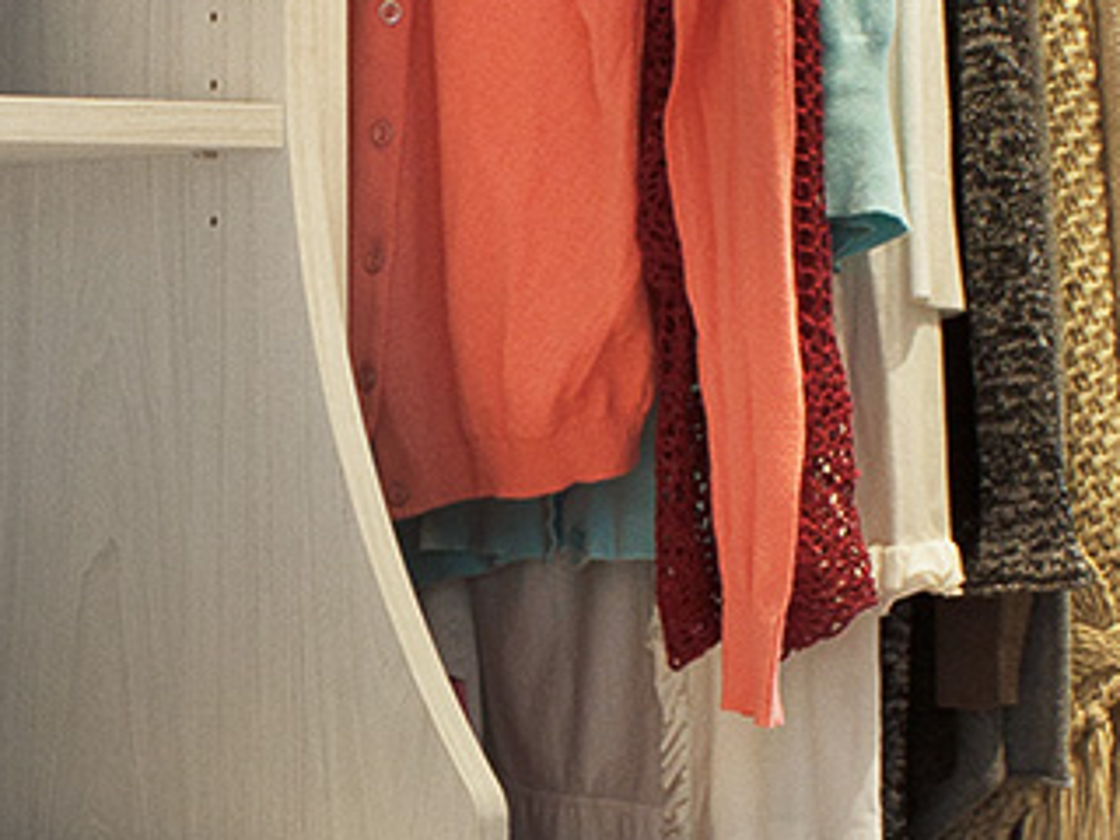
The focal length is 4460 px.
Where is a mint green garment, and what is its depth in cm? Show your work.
Position in the image: (540, 526)
Opposite edges: (404, 554), (656, 502)
Size in the image = sqrt((656 - 404)^2 + (554 - 502)^2) = 257 px
Physical size: about 16.3 cm
Depth = focal length * physical size / size in the image = 4460 * 16.3 / 257 = 282.9 cm
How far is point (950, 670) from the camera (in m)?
2.783
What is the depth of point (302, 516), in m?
2.547
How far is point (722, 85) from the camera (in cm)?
262.1
